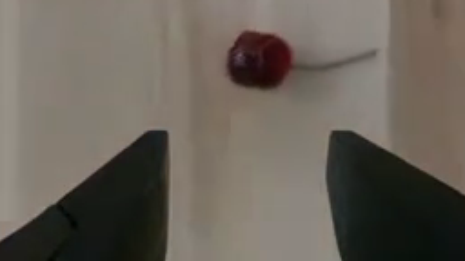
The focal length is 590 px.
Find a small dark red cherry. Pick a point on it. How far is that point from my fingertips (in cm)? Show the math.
Where the fingertips would meet: at (259, 161), depth ~ 11.0 cm
Small dark red cherry: at (260, 57), depth ~ 19.5 cm
Forward = object depth - fingertip depth = 19.5 - 11.0 = 8.5 cm
Right of the fingertips ~ 0.8 cm
Down from the fingertips ~ -2.0 cm
Distance = sqrt(forward**2 + right**2 + down**2) = sqrt(8.5**2 + 0.8**2 + (-2.0)**2) = 8.8 cm
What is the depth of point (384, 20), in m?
0.211
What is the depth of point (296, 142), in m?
0.211
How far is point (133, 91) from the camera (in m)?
0.209
